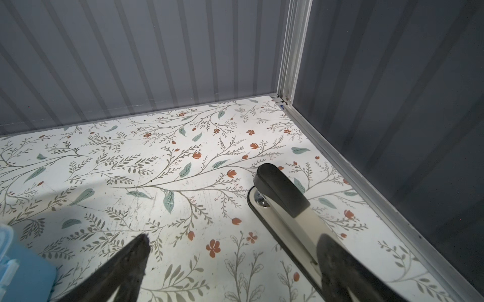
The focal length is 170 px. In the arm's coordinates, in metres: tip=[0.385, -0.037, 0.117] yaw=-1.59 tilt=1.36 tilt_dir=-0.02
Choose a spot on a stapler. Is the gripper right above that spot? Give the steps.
Stapler: at (280, 190)
Spot straight below the gripper: (233, 298)
Offset right in the picture ≈ 0.051 m
Offset up in the picture ≈ 0.070 m
Picture right, in the arm's axes = (cos(yaw), sin(yaw)) = (cos(-1.59), sin(-1.59)) = (-0.019, -1.000)
Picture up, in the arm's axes = (-sin(yaw), cos(yaw)) = (1.000, -0.019)
Move = offset right × picture right + offset up × picture up = 0.051 × (-0.019, -1.000) + 0.070 × (1.000, -0.019) = (0.069, -0.052) m
Target = tip + move = (0.385, -0.037) + (0.069, -0.052) = (0.454, -0.089) m
Distance to move = √(0.069² + (-0.052)²) = 0.086 m
Lined up (within 0.02 m)? 0.086 ≥ 0.02, so no
